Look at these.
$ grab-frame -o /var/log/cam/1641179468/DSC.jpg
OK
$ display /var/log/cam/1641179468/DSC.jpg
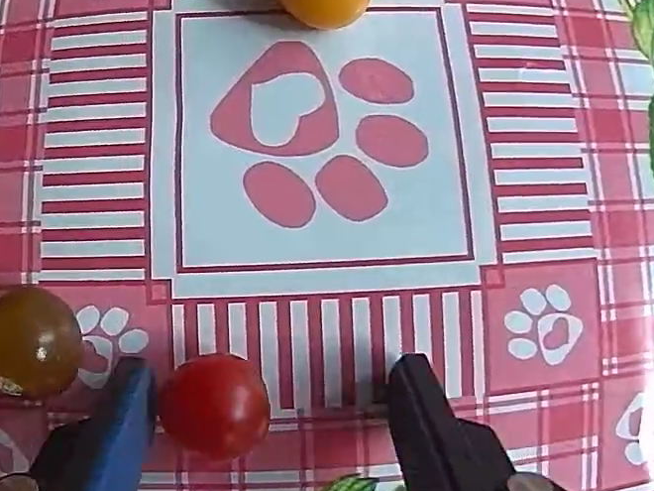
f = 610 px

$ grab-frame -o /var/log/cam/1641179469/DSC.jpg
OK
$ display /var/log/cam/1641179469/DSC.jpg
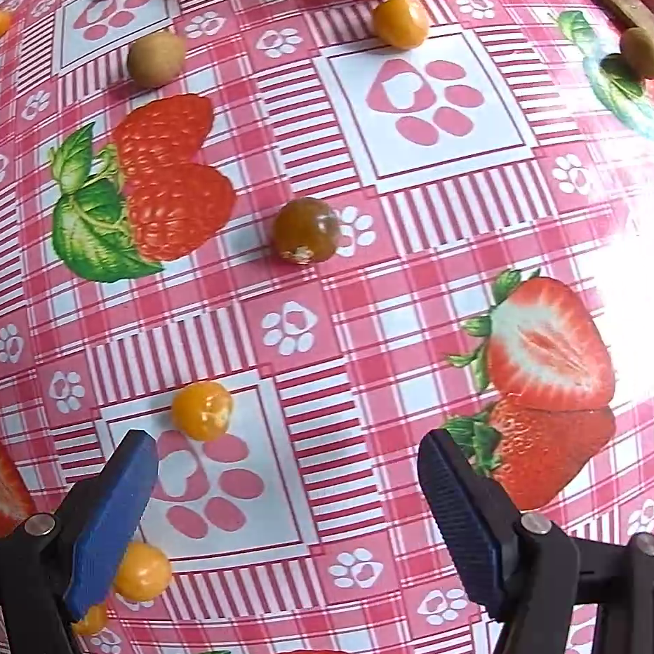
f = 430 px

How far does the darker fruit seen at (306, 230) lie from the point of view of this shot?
135 mm
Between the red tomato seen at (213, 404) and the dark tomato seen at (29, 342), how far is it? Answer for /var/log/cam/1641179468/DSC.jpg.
37 mm
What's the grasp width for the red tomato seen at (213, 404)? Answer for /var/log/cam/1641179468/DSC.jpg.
22 mm
